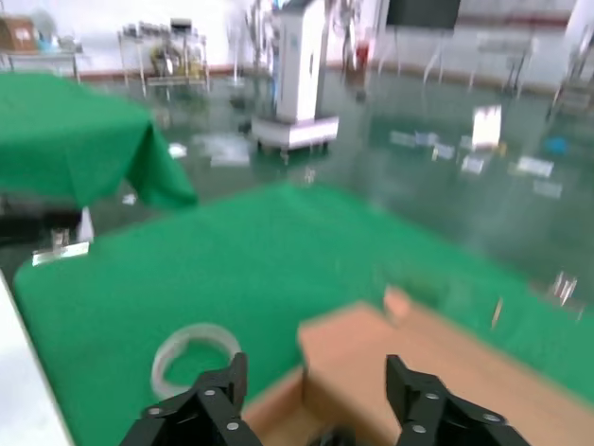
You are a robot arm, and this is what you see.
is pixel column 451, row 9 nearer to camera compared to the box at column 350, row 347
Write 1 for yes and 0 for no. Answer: 0
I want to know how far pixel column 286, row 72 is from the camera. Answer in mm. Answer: 2956
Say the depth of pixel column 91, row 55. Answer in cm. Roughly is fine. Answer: 513
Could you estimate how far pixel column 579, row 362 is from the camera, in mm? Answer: 440
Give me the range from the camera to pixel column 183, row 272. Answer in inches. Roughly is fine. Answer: 22
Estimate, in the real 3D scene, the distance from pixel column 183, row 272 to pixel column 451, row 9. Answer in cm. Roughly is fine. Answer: 745
